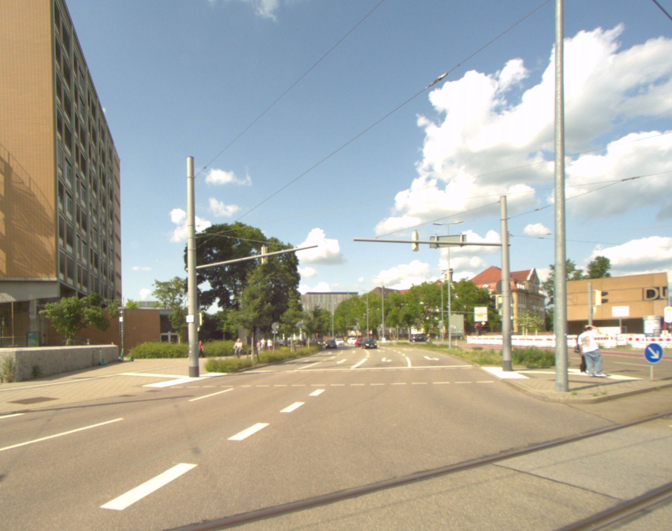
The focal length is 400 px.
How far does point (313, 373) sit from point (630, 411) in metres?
13.0

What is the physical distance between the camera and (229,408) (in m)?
9.84

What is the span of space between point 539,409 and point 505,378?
6.52 m

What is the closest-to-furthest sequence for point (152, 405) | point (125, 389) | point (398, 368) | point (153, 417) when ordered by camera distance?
1. point (153, 417)
2. point (152, 405)
3. point (125, 389)
4. point (398, 368)

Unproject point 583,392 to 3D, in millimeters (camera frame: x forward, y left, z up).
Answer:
(11397, -6252, -3386)

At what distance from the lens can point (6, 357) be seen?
13.8 metres

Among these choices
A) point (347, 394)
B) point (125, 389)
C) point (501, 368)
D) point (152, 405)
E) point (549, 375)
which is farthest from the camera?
point (501, 368)

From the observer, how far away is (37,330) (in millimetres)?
32175

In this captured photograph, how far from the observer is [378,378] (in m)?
17.2

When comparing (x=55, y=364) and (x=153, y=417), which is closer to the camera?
(x=153, y=417)

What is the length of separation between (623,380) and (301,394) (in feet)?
37.5

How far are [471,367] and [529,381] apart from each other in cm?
635

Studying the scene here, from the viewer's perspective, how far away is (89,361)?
21.5 m

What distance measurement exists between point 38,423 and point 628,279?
58.1 m

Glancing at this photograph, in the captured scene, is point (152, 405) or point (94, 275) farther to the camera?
point (94, 275)

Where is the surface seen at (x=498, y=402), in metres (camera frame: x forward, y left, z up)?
(10.56, -3.96, -3.48)

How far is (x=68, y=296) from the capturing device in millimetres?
39567

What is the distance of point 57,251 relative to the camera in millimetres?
34181

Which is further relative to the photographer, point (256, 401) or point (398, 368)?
point (398, 368)

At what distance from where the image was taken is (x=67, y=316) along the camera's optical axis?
107 ft

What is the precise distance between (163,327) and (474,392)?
43.0m

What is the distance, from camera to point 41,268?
3316cm

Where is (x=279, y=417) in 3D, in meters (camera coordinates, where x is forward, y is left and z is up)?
(8.53, 1.29, -3.43)
